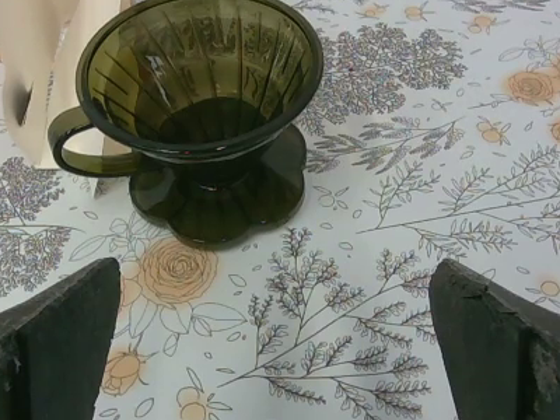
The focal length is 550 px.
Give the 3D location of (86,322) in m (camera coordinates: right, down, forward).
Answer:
(-0.044, 0.026, 0.125)

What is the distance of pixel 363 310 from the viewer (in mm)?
256

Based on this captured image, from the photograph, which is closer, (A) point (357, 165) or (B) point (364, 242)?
(B) point (364, 242)

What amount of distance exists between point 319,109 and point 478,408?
0.780 feet

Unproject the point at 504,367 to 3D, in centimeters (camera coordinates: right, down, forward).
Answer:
(4.2, 3.0, 10.3)

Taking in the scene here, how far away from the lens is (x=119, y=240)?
281mm

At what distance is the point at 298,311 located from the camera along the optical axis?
25.7 centimetres

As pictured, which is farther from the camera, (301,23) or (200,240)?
(200,240)

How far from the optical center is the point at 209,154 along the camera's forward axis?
0.212 metres

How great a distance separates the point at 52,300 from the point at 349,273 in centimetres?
17.4

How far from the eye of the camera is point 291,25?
0.249m

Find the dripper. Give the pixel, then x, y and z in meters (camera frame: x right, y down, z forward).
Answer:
[202, 81], at (-0.040, -0.067, 0.286)

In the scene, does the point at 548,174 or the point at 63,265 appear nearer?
the point at 63,265

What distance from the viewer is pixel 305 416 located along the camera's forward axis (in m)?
0.229

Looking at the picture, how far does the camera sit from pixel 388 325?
251 mm

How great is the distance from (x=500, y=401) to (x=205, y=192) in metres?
0.199

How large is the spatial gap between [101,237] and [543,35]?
0.309 meters

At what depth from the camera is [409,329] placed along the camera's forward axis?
0.250 m
